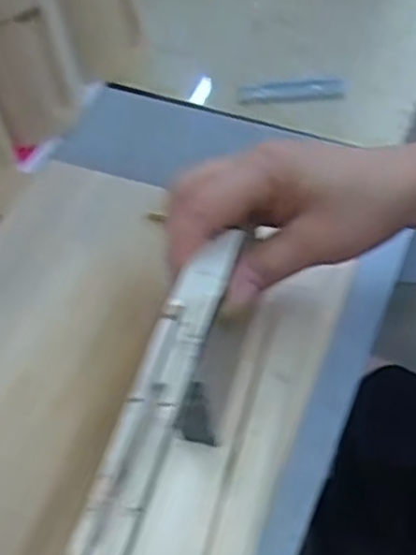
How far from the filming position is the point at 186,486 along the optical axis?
33.7cm

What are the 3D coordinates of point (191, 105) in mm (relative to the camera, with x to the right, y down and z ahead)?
(-11, -129, 550)

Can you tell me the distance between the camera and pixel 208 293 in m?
0.296

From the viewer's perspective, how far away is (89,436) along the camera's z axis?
1.175 ft

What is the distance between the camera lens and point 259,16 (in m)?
0.602

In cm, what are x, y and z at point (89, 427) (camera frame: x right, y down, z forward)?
(-5.6, 7.3, 36.0)

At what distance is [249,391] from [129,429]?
0.312 feet

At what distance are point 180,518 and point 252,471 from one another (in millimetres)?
38

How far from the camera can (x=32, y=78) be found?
49.9 cm

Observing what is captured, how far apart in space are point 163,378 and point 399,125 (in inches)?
12.83

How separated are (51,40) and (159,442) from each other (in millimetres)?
333

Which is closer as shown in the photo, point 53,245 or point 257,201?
point 257,201

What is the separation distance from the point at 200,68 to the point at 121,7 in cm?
9.1

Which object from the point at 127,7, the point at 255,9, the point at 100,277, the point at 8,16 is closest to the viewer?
the point at 100,277

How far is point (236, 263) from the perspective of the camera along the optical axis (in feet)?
1.025

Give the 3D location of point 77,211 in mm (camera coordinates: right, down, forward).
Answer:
(-75, -38, 443)

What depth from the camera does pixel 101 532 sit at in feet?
0.802

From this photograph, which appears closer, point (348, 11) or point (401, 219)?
point (401, 219)

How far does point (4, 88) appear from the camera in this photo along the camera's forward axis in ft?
1.595

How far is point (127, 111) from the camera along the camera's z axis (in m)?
0.569

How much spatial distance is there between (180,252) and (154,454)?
0.089 meters

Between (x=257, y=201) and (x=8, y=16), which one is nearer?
(x=257, y=201)

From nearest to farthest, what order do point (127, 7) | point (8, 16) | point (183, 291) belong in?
1. point (183, 291)
2. point (8, 16)
3. point (127, 7)
